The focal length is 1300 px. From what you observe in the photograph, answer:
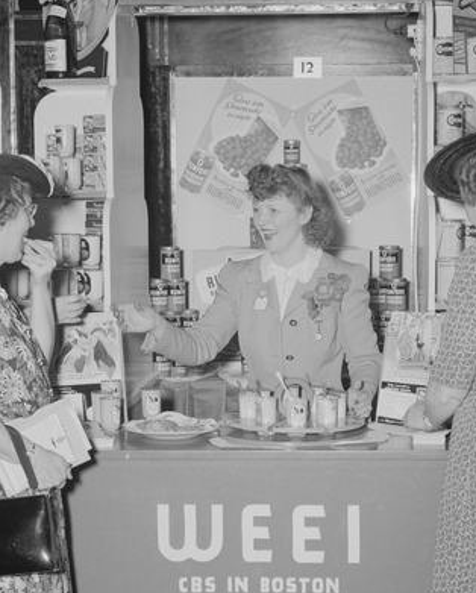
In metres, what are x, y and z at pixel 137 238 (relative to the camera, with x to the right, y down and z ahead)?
(-0.34, -0.20, 4.49)

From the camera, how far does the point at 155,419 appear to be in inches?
149

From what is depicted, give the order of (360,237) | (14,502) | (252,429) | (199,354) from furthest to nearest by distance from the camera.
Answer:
1. (360,237)
2. (199,354)
3. (252,429)
4. (14,502)

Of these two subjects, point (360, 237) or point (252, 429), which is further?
point (360, 237)

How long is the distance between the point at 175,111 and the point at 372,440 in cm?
279

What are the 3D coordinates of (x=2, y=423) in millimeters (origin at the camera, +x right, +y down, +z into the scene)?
(-553, 300, 3071)

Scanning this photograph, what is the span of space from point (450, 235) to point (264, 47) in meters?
2.01

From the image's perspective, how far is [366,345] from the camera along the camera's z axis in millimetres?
4181

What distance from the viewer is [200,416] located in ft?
16.4

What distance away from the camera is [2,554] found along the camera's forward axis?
3051 millimetres

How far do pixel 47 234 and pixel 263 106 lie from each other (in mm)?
1756

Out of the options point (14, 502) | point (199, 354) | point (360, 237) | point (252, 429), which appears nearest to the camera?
point (14, 502)

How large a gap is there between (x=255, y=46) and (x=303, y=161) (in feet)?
1.94

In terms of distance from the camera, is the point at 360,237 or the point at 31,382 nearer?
the point at 31,382

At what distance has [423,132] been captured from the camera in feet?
14.0

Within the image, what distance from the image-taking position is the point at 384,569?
349 cm

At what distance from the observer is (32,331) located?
3503 millimetres

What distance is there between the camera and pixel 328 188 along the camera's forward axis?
5.86 metres

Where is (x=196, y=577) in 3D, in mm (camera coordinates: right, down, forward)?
(-114, 765, 3525)

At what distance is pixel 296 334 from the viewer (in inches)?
168

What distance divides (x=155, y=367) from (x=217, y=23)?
1.98 metres

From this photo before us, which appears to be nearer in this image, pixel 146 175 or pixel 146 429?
pixel 146 429

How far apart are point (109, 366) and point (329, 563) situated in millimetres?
916
